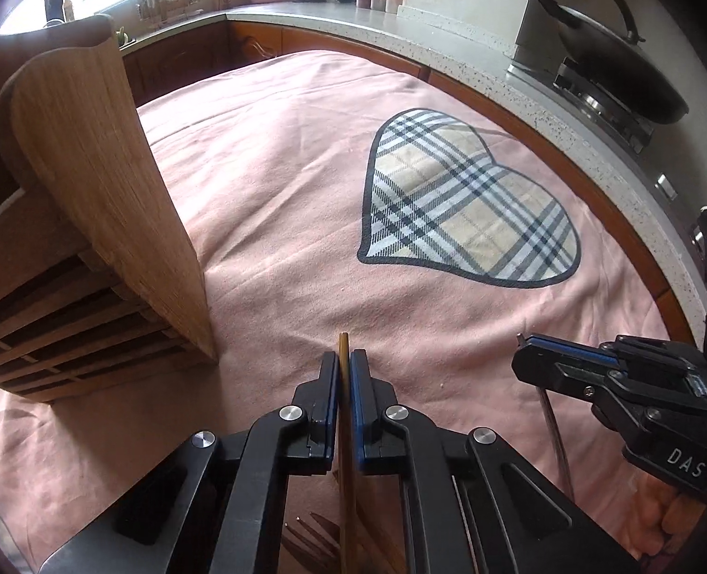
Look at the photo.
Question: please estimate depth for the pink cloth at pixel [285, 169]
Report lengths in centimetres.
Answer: 19.0 centimeters

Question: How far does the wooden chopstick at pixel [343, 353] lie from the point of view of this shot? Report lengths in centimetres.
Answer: 12.3 centimeters

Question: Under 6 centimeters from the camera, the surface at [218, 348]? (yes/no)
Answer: No

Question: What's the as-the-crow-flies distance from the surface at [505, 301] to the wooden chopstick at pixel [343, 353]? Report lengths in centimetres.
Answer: 10.3 centimeters

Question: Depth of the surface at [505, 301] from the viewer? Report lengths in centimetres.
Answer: 15.3 centimeters

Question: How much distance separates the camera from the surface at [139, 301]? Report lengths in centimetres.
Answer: 6.6 centimeters

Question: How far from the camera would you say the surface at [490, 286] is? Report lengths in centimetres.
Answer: 15.8 centimeters

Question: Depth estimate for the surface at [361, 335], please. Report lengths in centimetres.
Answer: 13.8 centimeters

